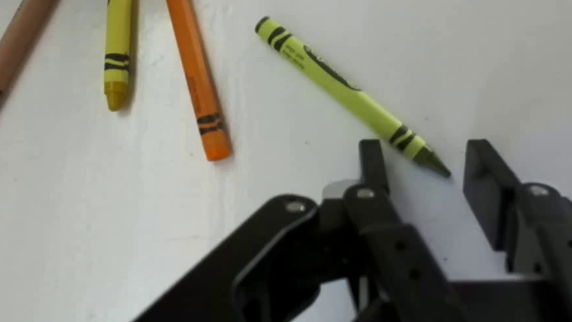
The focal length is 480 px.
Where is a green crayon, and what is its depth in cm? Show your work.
Location: (280, 39)
Opposite edges: (258, 23), (449, 175)
Span in pixels = sqrt((449 - 258)^2 + (175 - 23)^2) = 244 px
Actual span: about 9.4 cm
Distance from the camera = focal length * actual span / span in pixels = 480 * 9.4 / 244 = 18.5 cm
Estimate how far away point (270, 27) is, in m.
0.189
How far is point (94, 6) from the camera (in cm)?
19.4
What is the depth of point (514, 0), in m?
0.197
